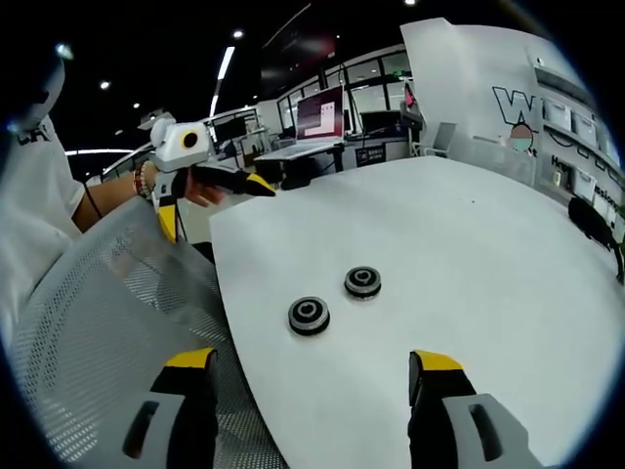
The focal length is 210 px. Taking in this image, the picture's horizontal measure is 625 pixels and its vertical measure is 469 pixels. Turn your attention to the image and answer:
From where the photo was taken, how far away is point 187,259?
297mm

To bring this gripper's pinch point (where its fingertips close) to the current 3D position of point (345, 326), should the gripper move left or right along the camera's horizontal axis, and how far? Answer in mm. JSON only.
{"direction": "right", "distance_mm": 28}

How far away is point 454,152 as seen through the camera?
147.6 cm

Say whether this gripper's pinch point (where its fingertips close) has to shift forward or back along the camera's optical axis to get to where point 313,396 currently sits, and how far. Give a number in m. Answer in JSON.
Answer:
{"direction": "forward", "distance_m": 0.021}

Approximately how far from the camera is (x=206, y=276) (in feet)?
1.044

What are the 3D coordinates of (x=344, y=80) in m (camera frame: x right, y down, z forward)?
(0.548, -3.105, 2.840)

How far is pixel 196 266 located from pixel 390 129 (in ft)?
8.135

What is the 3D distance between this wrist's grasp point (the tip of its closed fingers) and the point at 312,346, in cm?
7.5

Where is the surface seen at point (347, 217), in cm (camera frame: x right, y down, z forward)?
(6.5, -6.3, 40.7)

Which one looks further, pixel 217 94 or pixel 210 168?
pixel 217 94

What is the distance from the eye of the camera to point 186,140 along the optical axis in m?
0.204

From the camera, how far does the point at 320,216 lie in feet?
1.402

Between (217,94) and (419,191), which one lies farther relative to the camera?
(217,94)

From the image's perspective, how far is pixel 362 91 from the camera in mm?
2850

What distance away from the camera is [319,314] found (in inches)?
7.90

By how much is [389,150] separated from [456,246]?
2.099 meters

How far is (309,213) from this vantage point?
44.7cm

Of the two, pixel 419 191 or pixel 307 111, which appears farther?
pixel 307 111

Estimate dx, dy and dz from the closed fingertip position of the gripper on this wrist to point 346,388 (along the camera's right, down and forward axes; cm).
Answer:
(2.4, 6.0, 2.3)

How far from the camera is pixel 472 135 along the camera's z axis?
1.256 m

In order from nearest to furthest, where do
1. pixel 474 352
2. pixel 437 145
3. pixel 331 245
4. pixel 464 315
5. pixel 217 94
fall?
pixel 474 352, pixel 464 315, pixel 331 245, pixel 437 145, pixel 217 94

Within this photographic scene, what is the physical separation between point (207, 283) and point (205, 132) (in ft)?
0.764

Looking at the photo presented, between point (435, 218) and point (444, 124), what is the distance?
6.522 ft

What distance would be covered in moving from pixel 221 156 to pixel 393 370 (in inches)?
154.01

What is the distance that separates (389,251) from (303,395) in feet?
0.751

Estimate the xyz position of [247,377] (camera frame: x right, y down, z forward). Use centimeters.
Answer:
(-6.5, 12.6, 16.6)

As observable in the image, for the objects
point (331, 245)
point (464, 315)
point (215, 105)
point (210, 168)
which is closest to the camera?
point (464, 315)
